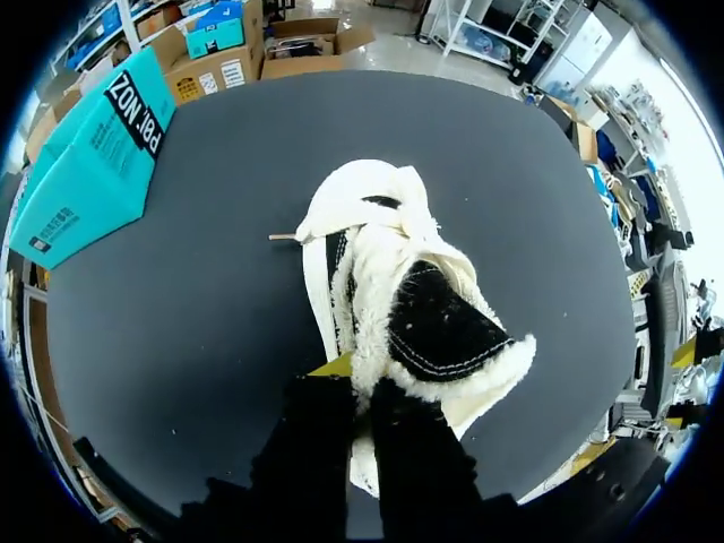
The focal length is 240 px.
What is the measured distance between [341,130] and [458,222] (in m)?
0.171

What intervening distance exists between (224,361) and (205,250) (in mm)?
104

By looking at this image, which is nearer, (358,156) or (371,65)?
(358,156)

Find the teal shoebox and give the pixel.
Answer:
(91, 158)

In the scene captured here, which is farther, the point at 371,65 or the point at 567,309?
the point at 371,65

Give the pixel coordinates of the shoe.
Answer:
(379,259)

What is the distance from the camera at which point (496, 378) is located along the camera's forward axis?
0.070 meters

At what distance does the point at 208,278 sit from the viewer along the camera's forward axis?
186 millimetres

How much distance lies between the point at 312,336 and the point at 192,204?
0.620 ft

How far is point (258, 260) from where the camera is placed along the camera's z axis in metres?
0.197

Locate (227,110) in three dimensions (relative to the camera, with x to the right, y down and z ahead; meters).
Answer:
(-0.195, -0.222, 0.247)

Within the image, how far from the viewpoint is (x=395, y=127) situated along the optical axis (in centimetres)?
26.3

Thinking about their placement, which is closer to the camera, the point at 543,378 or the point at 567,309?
the point at 543,378

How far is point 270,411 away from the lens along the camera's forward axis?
162 mm

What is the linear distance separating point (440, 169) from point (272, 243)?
20.0cm

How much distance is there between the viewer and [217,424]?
0.149m

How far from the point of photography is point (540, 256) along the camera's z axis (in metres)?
0.239

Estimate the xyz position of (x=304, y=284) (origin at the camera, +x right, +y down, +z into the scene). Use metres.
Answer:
(-0.050, 0.016, 0.196)

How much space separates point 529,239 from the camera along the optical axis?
243 mm
